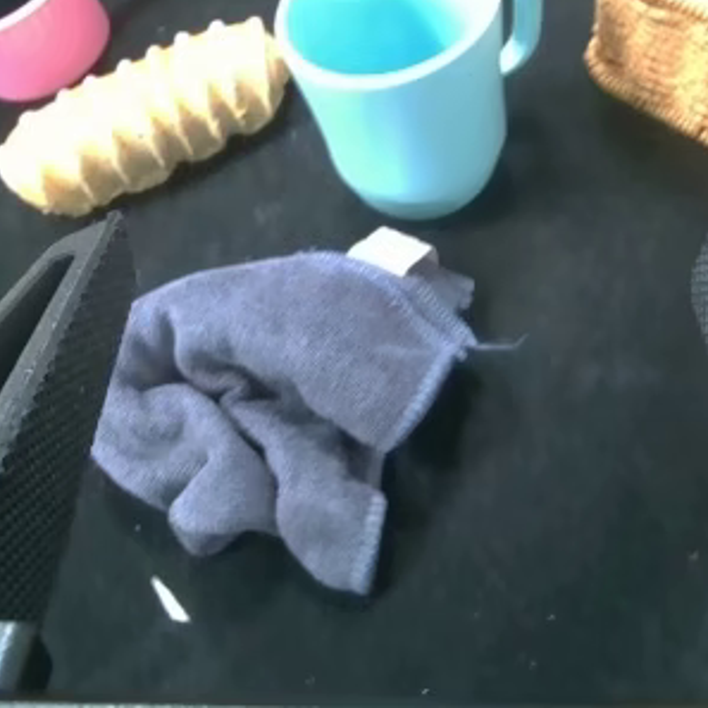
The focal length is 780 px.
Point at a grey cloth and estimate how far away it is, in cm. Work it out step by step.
Pixel: (289, 358)
Edges: (245, 530), (322, 254)
Apparent size = sqrt((322 - 245)^2 + (530 - 254)^2) = 287 px
Physical size: about 9.7 cm
Distance from the camera = focal length * physical size / apparent size = 780 * 9.7 / 287 = 26.4 cm
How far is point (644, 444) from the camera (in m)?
0.265
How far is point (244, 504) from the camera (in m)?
0.257
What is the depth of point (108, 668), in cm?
27.2
